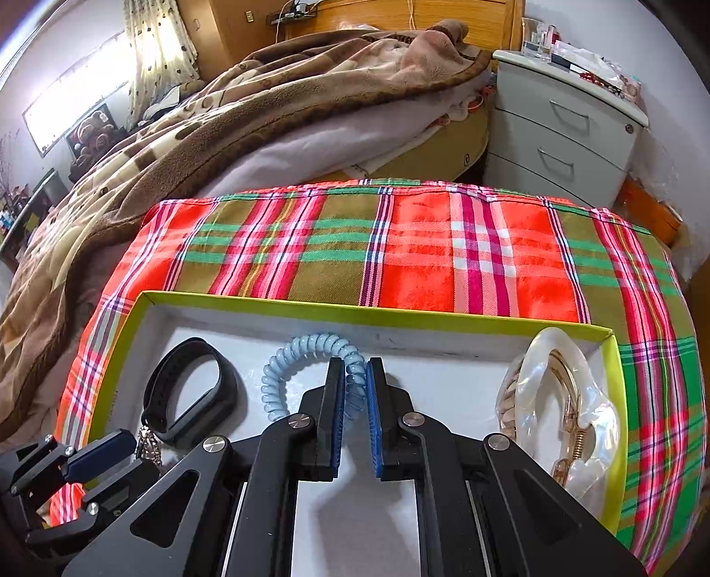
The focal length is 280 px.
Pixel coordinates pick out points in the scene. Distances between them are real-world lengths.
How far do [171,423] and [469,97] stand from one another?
0.804 meters

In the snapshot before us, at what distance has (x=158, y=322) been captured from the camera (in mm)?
155

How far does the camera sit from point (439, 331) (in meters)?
0.114

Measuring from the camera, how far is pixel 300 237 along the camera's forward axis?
18.5cm

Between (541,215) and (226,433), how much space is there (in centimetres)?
25.1

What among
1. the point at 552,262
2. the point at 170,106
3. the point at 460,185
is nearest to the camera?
the point at 552,262

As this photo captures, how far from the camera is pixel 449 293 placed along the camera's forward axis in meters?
0.143

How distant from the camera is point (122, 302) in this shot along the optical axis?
0.177 m

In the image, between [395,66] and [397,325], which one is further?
[395,66]

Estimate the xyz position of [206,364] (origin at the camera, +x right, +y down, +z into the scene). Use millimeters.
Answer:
(-87, 44, 141)

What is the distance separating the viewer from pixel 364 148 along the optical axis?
0.404 m

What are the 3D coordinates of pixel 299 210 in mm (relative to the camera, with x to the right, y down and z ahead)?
(-42, -60, 204)

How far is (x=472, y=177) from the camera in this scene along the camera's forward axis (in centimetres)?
70.2

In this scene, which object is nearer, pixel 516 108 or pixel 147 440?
pixel 147 440

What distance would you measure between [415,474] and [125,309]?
9.53 inches

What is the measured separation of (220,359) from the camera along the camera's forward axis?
0.128m

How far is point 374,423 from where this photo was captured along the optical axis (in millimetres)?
77

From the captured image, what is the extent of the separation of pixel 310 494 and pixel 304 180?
39.8 cm

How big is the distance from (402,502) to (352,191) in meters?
0.206

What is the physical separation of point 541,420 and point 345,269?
0.448 ft

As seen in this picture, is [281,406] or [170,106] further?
[170,106]

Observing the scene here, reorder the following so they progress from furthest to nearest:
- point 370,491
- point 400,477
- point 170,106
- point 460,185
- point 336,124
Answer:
point 170,106
point 336,124
point 460,185
point 370,491
point 400,477

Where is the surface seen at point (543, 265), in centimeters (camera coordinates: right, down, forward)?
(12.0, -1.5, 14.6)
